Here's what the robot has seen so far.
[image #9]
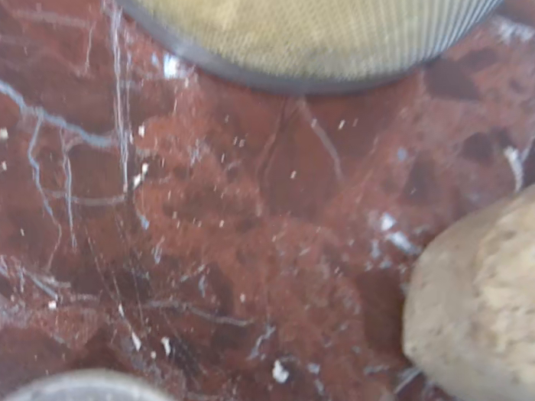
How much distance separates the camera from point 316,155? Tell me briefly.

Approximately 23.2 cm.

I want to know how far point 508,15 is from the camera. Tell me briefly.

Roughly 28.3 cm.

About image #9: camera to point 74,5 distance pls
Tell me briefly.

I'd say 21.7 cm.

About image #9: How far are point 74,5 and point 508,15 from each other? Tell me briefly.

Straight line: 21.2 cm.

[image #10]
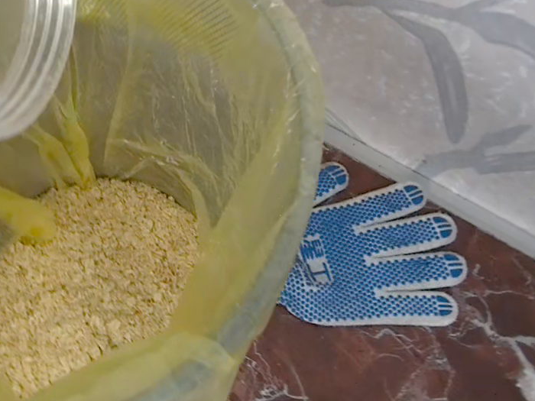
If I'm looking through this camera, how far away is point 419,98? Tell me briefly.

About 50.9 cm from the camera.

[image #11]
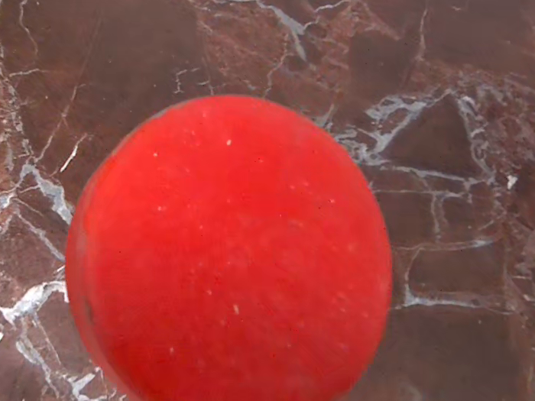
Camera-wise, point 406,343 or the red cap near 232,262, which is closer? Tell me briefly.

The red cap near 232,262 is closest.

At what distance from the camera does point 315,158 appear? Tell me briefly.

Estimated at 11.5 cm.

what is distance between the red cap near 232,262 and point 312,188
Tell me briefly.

Looks like 2.3 cm.

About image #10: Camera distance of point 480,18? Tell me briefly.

Estimated at 42.4 cm.

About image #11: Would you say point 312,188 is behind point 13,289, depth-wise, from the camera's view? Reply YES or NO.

NO.

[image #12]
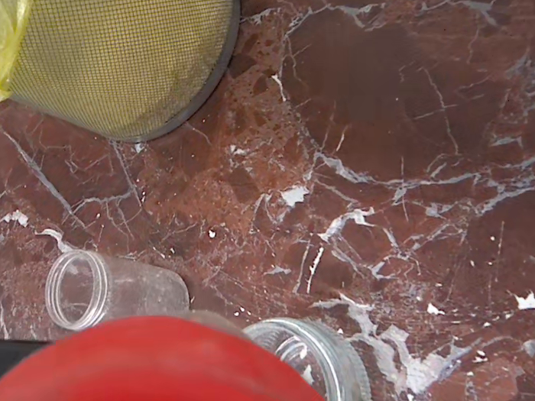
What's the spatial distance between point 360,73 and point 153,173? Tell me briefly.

Estimated: 20.5 cm.

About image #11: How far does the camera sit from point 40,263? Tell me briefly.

Close to 21.6 cm.

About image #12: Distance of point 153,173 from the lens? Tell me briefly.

49.4 cm or so.

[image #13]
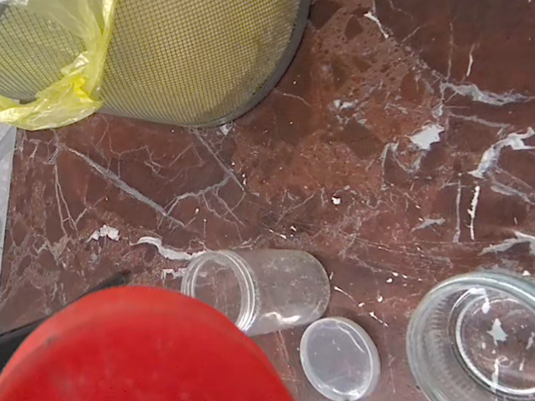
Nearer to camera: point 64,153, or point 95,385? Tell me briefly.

Closer: point 95,385

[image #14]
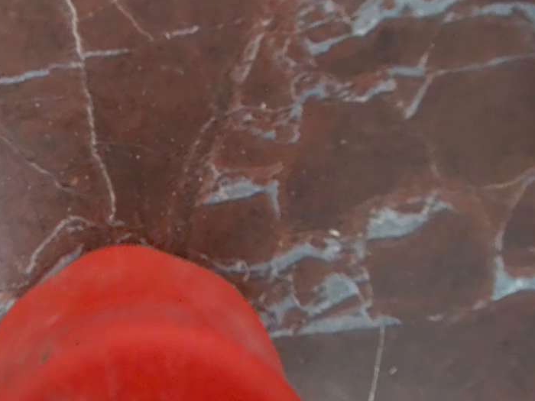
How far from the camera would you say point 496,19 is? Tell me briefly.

It's about 11.9 cm away.

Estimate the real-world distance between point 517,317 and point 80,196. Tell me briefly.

About 10.1 cm, straight-line.

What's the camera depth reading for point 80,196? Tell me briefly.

It's 10.3 cm away.

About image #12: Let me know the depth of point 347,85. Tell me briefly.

I'd estimate 43.0 cm.

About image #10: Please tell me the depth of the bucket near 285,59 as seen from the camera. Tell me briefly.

Around 23.7 cm.

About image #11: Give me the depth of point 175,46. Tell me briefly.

Roughly 24.6 cm.

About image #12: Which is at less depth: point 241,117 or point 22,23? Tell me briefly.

Point 22,23 is the nearer one.

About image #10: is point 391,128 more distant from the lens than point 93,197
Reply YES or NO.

YES.

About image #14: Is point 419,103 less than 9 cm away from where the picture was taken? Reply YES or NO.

NO.

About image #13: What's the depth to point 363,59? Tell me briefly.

Point 363,59 sits about 42.8 cm away.

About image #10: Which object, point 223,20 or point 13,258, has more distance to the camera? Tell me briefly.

Point 13,258 is deeper.

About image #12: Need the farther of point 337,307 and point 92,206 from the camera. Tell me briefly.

It's point 92,206.

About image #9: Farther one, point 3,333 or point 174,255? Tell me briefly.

Point 174,255 is further.

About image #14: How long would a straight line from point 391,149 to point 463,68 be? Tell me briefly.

2.2 cm or so.

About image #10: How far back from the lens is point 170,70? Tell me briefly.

Close to 32.9 cm.

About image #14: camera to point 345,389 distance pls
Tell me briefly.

It's about 12.8 cm away.

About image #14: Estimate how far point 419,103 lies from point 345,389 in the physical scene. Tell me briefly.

I'd say 6.1 cm.

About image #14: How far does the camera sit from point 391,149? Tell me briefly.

Depth: 11.9 cm.

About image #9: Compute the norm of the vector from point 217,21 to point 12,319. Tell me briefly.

Best guess: 13.0 cm.

